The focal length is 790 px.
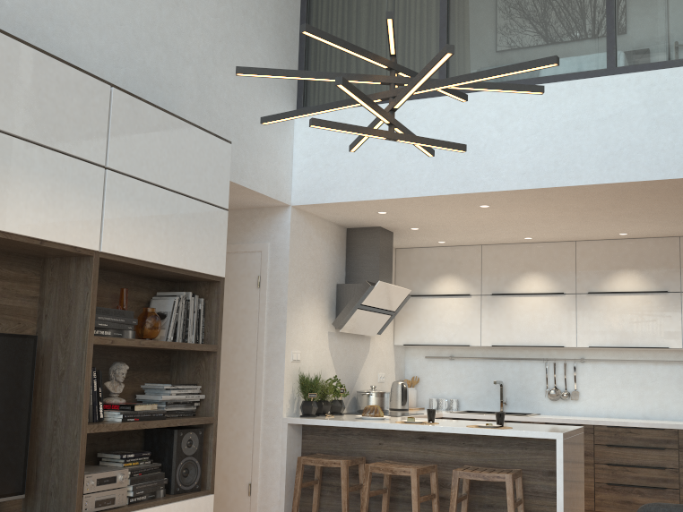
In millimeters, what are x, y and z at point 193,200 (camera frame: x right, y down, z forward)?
(-789, -298, 4257)

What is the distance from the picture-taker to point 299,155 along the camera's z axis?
5949mm

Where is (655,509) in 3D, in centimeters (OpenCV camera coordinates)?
(135, 109, 337)

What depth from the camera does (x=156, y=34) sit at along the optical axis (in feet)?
15.0

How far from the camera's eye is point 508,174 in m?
5.22

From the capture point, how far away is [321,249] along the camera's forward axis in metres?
6.33

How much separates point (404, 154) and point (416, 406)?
3.12 meters

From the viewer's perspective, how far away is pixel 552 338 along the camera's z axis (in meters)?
6.98

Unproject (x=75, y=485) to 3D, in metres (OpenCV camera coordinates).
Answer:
(-1.15, 1.00, 3.46)

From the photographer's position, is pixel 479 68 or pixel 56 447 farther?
pixel 479 68

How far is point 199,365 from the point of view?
4474mm

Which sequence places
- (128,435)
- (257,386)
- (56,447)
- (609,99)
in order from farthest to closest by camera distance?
1. (257,386)
2. (609,99)
3. (128,435)
4. (56,447)

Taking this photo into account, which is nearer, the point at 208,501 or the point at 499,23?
the point at 208,501

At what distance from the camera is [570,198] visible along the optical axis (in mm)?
5374

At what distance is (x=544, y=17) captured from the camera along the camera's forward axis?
532 centimetres

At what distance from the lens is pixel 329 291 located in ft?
21.1

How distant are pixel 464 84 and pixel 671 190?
2.98 m

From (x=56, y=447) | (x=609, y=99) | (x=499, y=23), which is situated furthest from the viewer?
(x=499, y=23)

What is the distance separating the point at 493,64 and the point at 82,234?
3145mm

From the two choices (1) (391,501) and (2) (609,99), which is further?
(1) (391,501)

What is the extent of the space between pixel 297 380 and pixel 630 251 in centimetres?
312

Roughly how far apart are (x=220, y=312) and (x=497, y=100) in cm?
236

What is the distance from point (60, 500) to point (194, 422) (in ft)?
2.90
